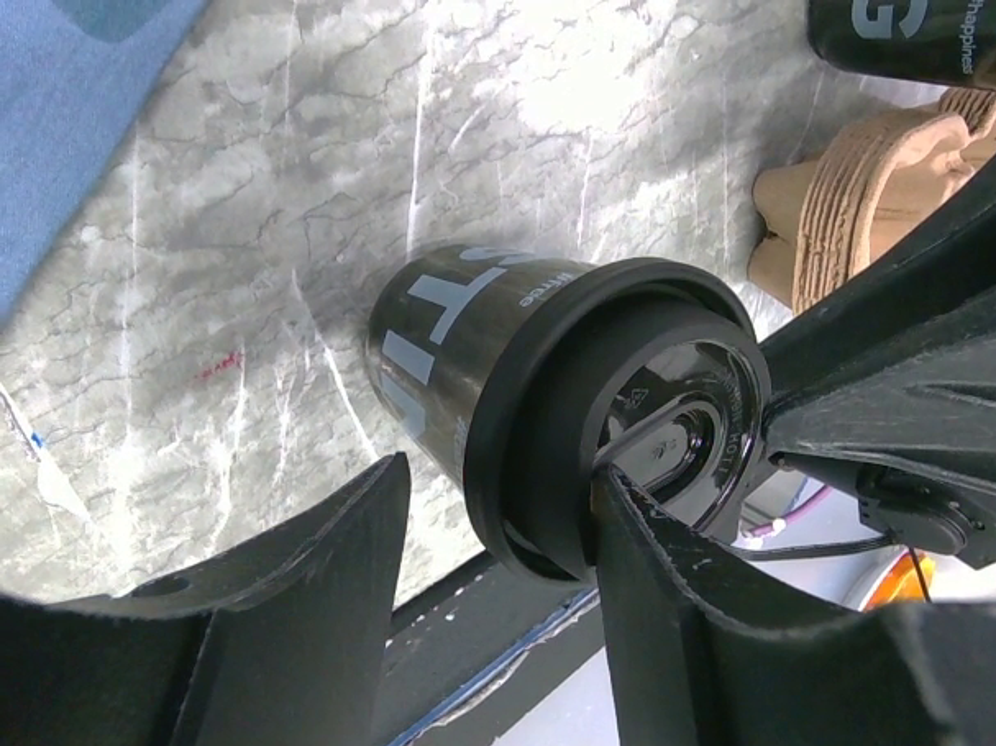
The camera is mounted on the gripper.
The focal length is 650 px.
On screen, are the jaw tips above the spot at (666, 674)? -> yes
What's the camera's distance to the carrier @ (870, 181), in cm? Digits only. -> 26.1
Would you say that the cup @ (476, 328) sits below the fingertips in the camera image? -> no
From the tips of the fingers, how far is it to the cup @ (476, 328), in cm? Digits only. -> 3.6
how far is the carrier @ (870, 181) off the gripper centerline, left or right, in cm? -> right 14.6
